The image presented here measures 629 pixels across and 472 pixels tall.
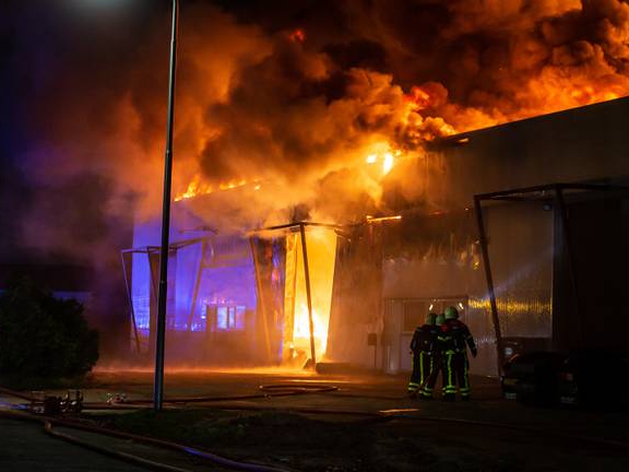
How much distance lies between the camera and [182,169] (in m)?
31.8

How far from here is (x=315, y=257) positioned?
99.1 feet

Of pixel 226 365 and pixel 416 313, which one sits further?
pixel 226 365

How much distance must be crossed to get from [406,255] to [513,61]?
28.7 feet

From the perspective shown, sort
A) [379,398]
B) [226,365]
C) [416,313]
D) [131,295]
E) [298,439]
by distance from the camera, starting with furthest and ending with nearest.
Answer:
[131,295], [226,365], [416,313], [379,398], [298,439]

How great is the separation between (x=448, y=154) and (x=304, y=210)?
5651mm

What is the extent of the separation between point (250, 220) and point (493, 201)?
9678 millimetres

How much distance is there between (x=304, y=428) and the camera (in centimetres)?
1171

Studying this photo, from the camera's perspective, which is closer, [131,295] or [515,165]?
[515,165]

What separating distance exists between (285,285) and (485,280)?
9.19 meters

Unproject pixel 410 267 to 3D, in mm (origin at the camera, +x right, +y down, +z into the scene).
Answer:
(2685, 875, 26661)

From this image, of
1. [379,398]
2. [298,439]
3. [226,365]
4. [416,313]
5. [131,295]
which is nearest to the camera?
[298,439]

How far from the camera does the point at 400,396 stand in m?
18.9

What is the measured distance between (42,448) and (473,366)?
48.8 ft

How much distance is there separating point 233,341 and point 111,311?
21.8m

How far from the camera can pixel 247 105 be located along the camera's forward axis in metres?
27.3

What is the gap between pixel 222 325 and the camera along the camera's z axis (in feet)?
115

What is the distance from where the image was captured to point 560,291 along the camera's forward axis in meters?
22.0

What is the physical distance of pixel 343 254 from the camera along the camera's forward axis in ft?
95.2

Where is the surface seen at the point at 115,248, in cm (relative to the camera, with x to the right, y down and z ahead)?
(-1015, 64, 4848)

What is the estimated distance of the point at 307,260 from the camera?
28.3 m

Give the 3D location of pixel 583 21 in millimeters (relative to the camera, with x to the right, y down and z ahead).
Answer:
(8530, -6800, 30007)

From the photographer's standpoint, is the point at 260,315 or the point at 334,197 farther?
the point at 260,315
